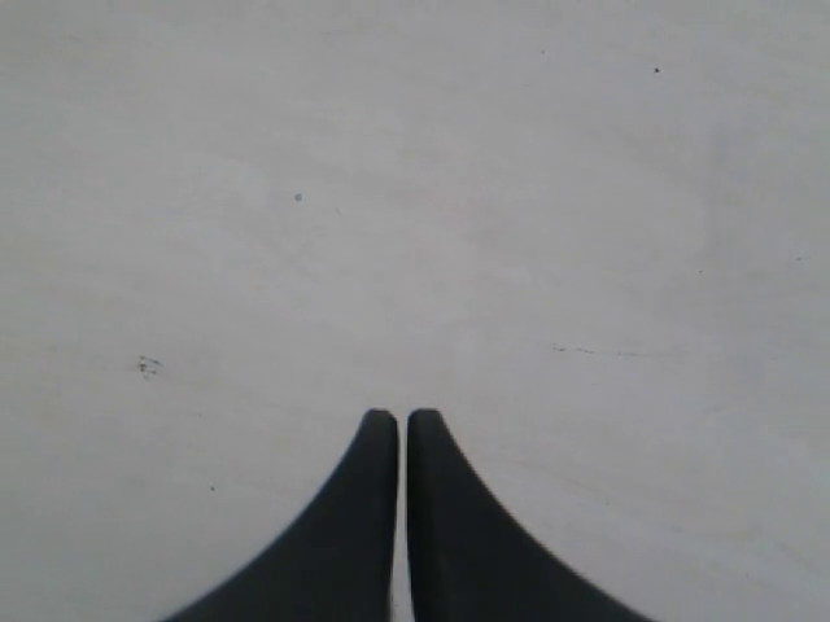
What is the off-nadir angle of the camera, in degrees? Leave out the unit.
19
